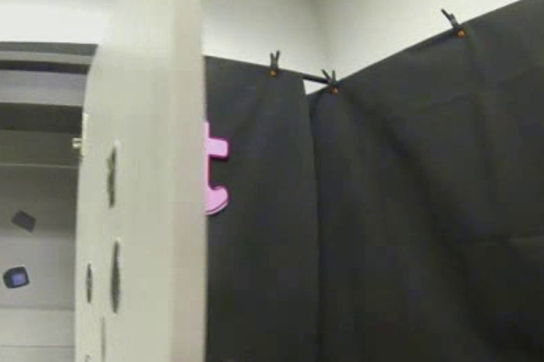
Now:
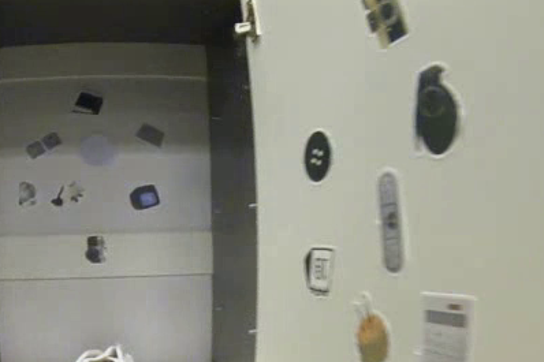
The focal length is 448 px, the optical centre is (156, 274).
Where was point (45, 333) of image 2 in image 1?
out of view
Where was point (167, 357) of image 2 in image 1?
out of view
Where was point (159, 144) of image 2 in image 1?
[31, 229]
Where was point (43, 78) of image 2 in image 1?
out of view
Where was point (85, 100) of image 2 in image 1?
out of view
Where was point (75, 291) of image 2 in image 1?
out of view
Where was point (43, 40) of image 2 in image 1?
out of view
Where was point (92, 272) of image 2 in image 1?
out of view
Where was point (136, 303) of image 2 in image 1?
out of view
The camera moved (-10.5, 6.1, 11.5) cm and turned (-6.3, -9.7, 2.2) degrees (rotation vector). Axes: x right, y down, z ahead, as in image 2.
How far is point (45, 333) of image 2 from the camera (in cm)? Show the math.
In image 1: out of view, so can't triangulate
Depth by eye ≈ 68.7 cm
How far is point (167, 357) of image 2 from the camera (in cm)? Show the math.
In image 1: out of view, so can't triangulate
Depth by eye ≈ 71.1 cm
